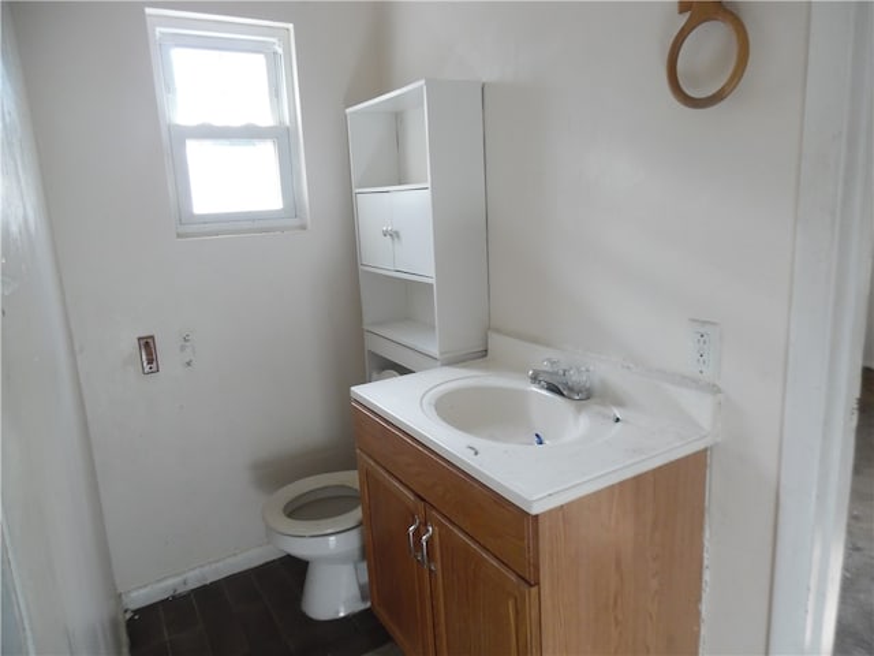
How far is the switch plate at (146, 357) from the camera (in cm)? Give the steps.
Endpoints: (145, 335), (151, 374)
Real span: about 14.1 cm
Apparent span = sqrt((151 - 145)^2 + (374 - 335)^2) = 39 px
Focal length: about 600 px
Distance = focal length * real span / apparent span = 600 * 14.1 / 39 = 216.9 cm
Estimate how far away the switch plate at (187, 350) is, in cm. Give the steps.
Endpoints: (185, 332), (188, 368)
Real span: about 13.2 cm
Apparent span = sqrt((188 - 185)^2 + (368 - 332)^2) = 36 px
Distance = focal length * real span / apparent span = 600 * 13.2 / 36 = 220.0 cm
